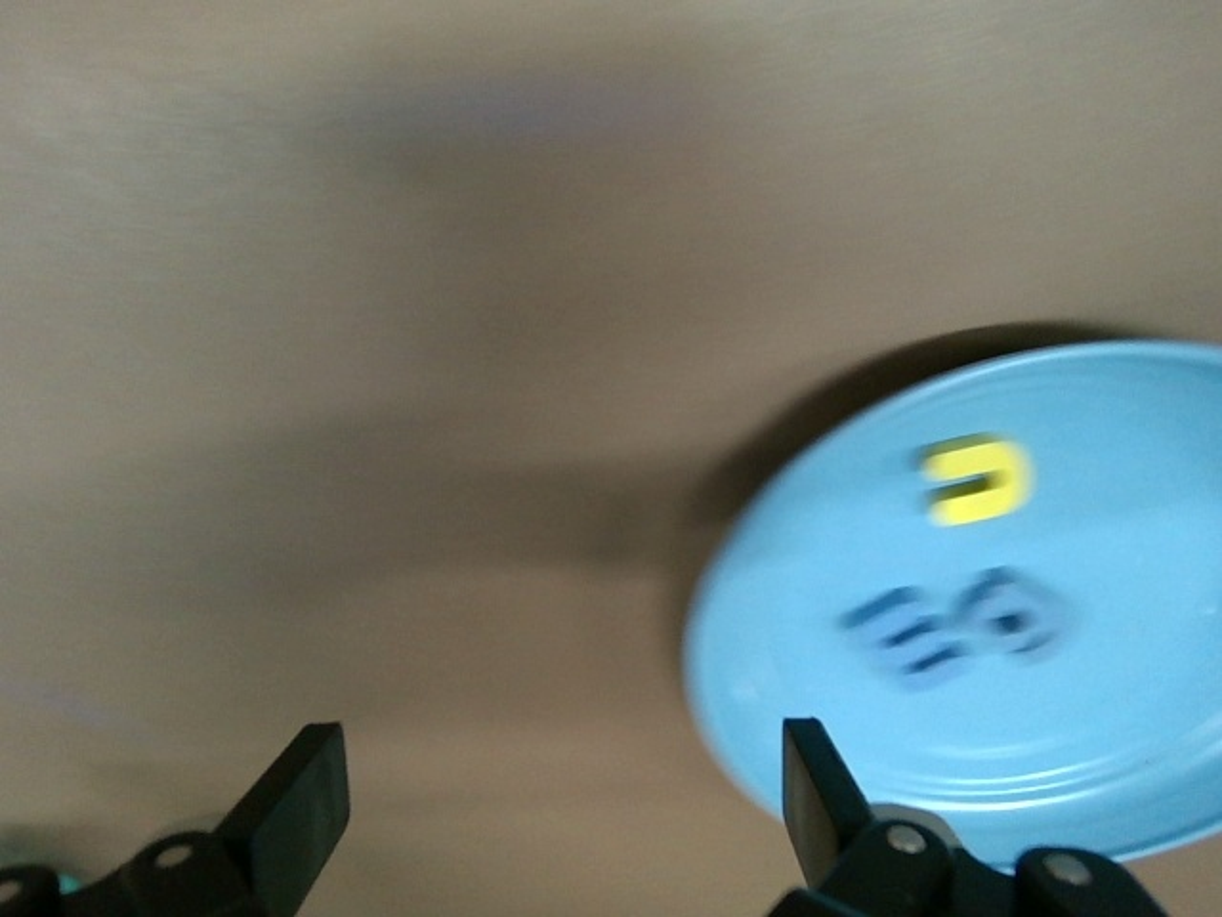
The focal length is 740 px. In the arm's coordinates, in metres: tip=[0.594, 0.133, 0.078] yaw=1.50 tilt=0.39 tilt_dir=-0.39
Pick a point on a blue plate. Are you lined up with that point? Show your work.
Blue plate: at (1127, 805)
Spot straight below the gripper: (611, 530)
Gap right in the image: about 0.177 m
Gap up in the image: about -0.093 m
Image right, in the arm's axes = (cos(yaw), sin(yaw)) = (cos(1.50), sin(1.50)) = (0.071, 0.997)
Image up, in the arm's axes = (-sin(yaw), cos(yaw)) = (-0.997, 0.071)
Move = gap right * image right + gap up * image up = 0.177 * (0.071, 0.997) + (-0.093) * (-0.997, 0.071) = (0.105, 0.170) m
Target = tip + move = (0.594, 0.133) + (0.105, 0.170) = (0.699, 0.303) m
Distance to move = sqrt(0.105^2 + 0.170^2) = 0.200 m
Lined up (within 0.02 m)? 0.200 >= 0.02, so no
